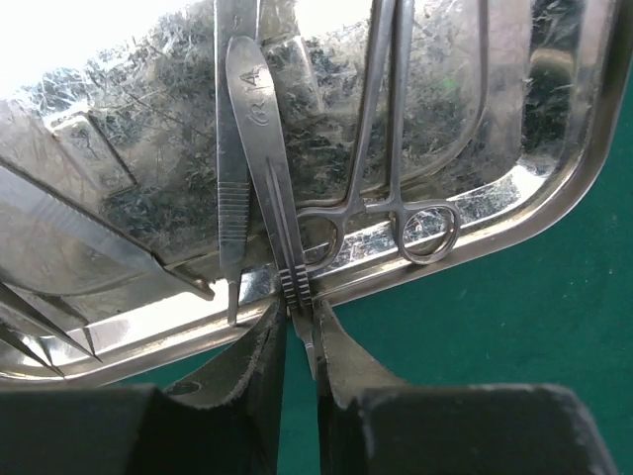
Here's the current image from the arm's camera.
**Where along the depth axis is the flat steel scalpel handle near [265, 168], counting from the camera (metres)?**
0.128

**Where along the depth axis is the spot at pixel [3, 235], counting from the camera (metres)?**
0.133

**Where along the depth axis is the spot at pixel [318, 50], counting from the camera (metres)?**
0.116

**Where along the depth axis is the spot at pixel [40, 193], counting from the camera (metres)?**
0.126

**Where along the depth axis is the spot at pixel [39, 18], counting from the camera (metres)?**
0.096

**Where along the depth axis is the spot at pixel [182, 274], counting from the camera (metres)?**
0.155

